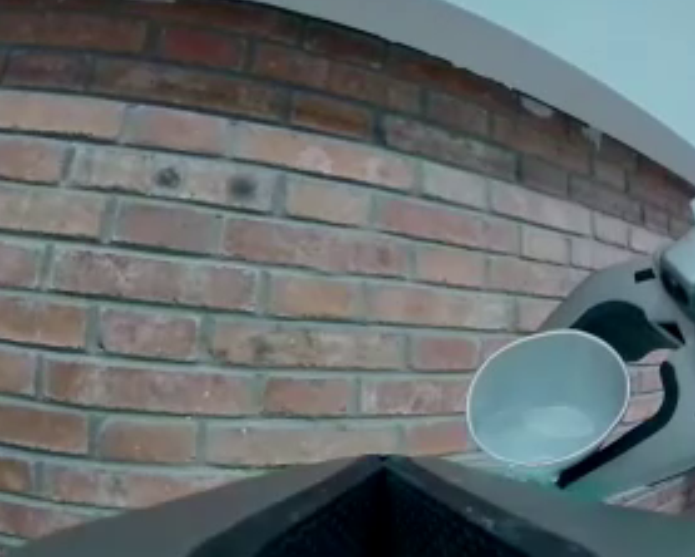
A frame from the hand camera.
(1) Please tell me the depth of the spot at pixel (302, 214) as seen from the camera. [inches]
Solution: Approx. 17.0 in
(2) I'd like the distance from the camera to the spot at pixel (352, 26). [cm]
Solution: Approx. 41.3 cm
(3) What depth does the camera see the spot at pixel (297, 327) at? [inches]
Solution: Approx. 16.6 in
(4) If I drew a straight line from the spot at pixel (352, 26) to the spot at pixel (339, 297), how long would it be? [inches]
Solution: Approx. 13.1 in
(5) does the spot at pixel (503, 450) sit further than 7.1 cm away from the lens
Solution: Yep
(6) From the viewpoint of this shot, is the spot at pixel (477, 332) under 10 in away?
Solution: Nope
